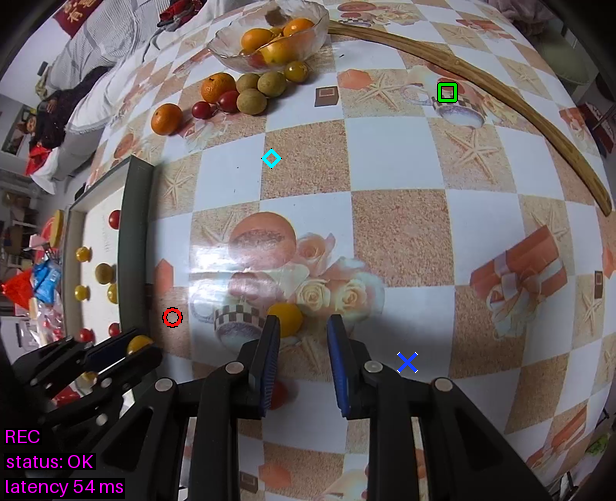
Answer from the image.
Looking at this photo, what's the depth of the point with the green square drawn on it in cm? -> 13.4 cm.
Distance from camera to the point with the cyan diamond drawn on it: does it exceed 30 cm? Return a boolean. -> False
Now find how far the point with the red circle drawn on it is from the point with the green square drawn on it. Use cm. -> 31.1 cm.
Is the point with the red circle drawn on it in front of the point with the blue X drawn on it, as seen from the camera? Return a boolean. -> False
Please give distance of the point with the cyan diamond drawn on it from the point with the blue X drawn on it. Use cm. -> 17.4 cm.
